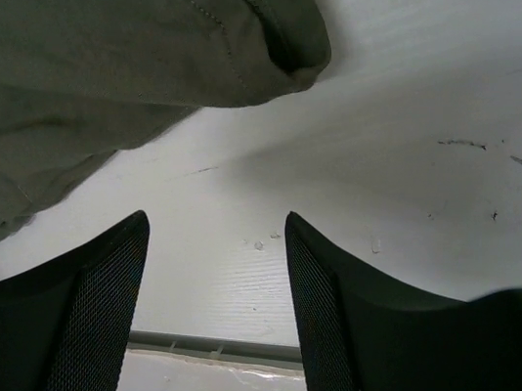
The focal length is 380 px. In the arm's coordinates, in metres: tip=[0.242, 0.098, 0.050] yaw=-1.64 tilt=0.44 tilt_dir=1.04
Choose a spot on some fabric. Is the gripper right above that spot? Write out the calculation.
Fabric: at (67, 46)
Where the gripper would land: (253, 158)
Gap right in the picture ≈ -0.078 m
Gap up in the picture ≈ 0.047 m
Picture right, in the arm's axes = (cos(yaw), sin(yaw)) = (cos(-1.64), sin(-1.64)) = (-0.069, -0.998)
Picture up, in the arm's axes = (-sin(yaw), cos(yaw)) = (0.998, -0.069)
Move = gap right × picture right + gap up × picture up = -0.078 × (-0.069, -0.998) + 0.047 × (0.998, -0.069) = (0.052, 0.075) m
Target = tip + move = (0.242, 0.098) + (0.052, 0.075) = (0.294, 0.173) m
Distance to move = √(0.052² + 0.075²) = 0.091 m
Lined up (within 0.02 m)? 0.091 ≥ 0.02, so no
